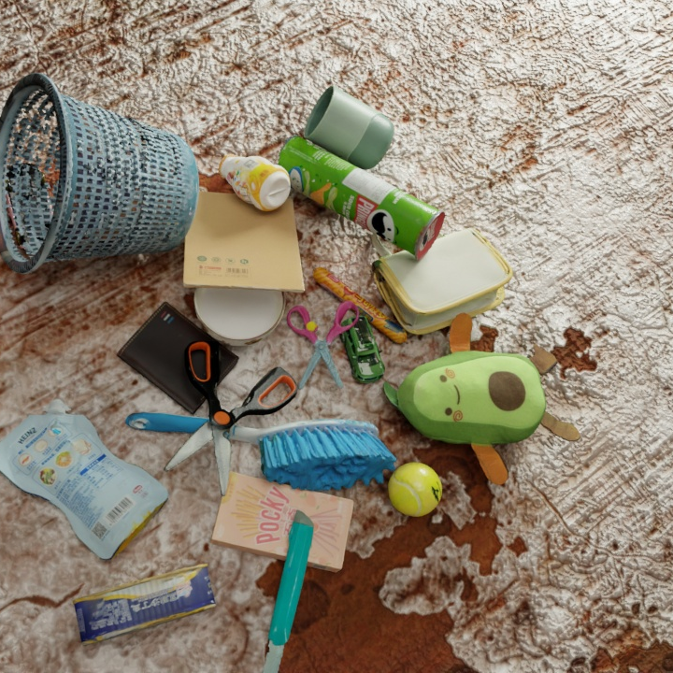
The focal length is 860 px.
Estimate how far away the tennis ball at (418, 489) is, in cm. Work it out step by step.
Edges: (415, 461), (415, 517)
Physical span ~ 6.7 cm
Span in the image = 517 - 461 = 56 px
Distance from the camera = focal length * physical span / span in the image = 860 * 6.7 / 56 = 102.9 cm
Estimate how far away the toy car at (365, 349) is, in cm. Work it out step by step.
Edges: (358, 316), (379, 379)
Physical span ~ 8.7 cm
Span in the image = sqrt((379 - 358)**2 + (379 - 316)**2) = 66 px
Distance from the camera = focal length * physical span / span in the image = 860 * 8.7 / 66 = 113.4 cm
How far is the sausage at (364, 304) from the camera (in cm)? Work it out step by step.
Edges: (314, 270), (406, 340)
Physical span ~ 15.5 cm
Span in the image = sqrt((406 - 314)**2 + (340 - 270)**2) = 116 px
Distance from the camera = focal length * physical span / span in the image = 860 * 15.5 / 116 = 114.9 cm
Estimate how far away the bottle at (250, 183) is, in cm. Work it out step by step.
Edges: (220, 162), (288, 196)
Physical span ~ 10.2 cm
Span in the image = sqrt((288 - 220)**2 + (196 - 162)**2) = 76 px
Distance from the camera = focal length * physical span / span in the image = 860 * 10.2 / 76 = 115.4 cm
